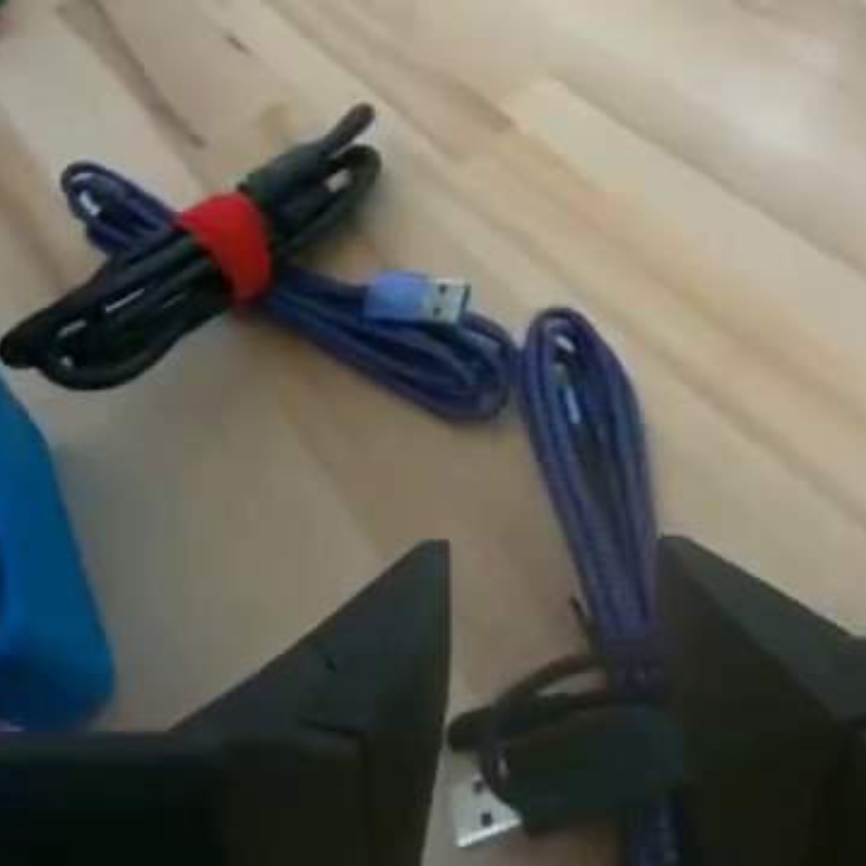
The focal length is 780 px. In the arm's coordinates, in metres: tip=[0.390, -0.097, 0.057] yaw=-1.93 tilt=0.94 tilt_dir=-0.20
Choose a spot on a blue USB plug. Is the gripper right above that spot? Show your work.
Blue USB plug: at (424, 299)
Spot straight below the gripper: (595, 674)
Gap right in the image ≈ -0.037 m
Gap up in the image ≈ 0.099 m
Image right, in the arm's axes = (cos(yaw), sin(yaw)) = (cos(-1.93), sin(-1.93)) = (-0.352, -0.936)
Image up, in the arm's axes = (-sin(yaw), cos(yaw)) = (0.936, -0.352)
Move = gap right × image right + gap up × image up = -0.037 × (-0.352, -0.936) + 0.099 × (0.936, -0.352) = (0.106, 0.000) m
Target = tip + move = (0.390, -0.097) + (0.106, 0.000) = (0.496, -0.097) m
Distance to move = √(0.106² + 0.000²) = 0.106 m
Lined up (within 0.02 m)? 0.106 ≥ 0.02, so no
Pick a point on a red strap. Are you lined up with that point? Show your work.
Red strap: at (215, 241)
Spot straight below the gripper: (595, 674)
Gap right in the image ≈ -0.088 m
Gap up in the image ≈ 0.109 m
Image right, in the arm's axes = (cos(yaw), sin(yaw)) = (cos(-1.93), sin(-1.93)) = (-0.352, -0.936)
Image up, in the arm's axes = (-sin(yaw), cos(yaw)) = (0.936, -0.352)
Move = gap right × image right + gap up × image up = -0.088 × (-0.352, -0.936) + 0.109 × (0.936, -0.352) = (0.133, 0.044) m
Target = tip + move = (0.390, -0.097) + (0.133, 0.044) = (0.523, -0.053) m
Distance to move = √(0.133² + 0.044²) = 0.140 m
Lined up (within 0.02 m)? 0.140 ≥ 0.02, so no
